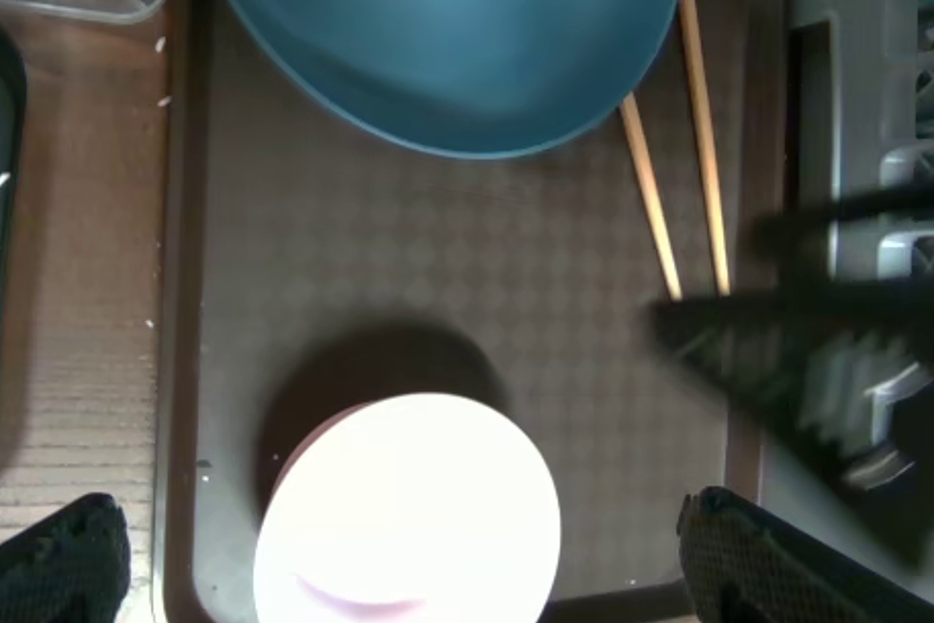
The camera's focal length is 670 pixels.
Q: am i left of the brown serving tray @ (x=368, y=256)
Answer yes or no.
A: No.
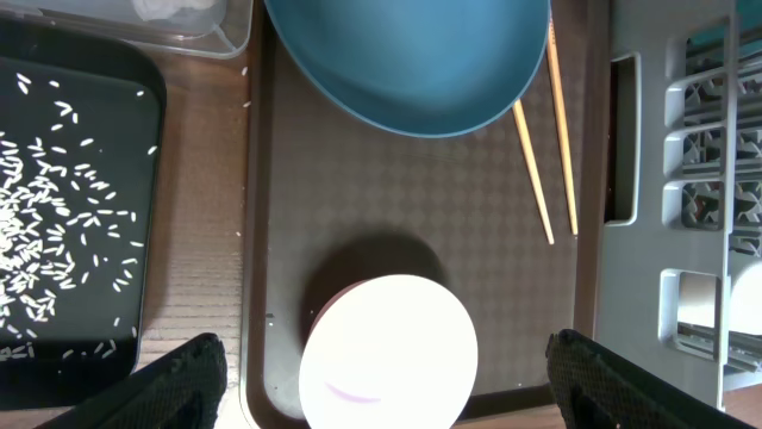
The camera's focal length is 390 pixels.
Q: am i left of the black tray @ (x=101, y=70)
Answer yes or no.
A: No.
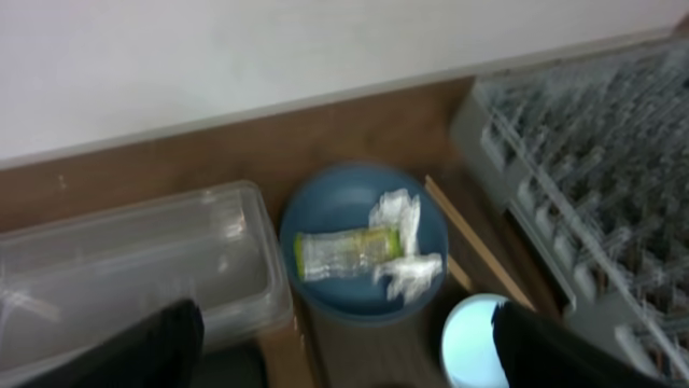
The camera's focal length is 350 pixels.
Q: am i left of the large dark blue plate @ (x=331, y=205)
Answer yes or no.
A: No.
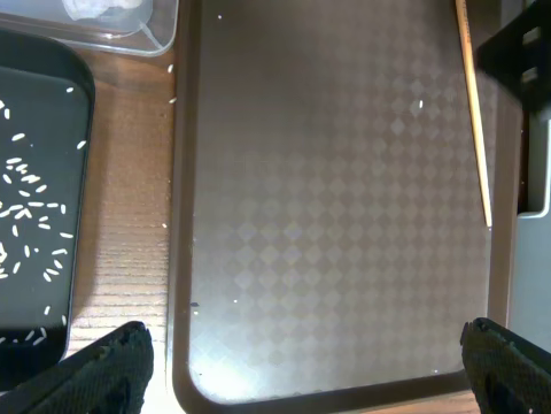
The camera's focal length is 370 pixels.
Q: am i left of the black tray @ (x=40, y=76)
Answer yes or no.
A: No.
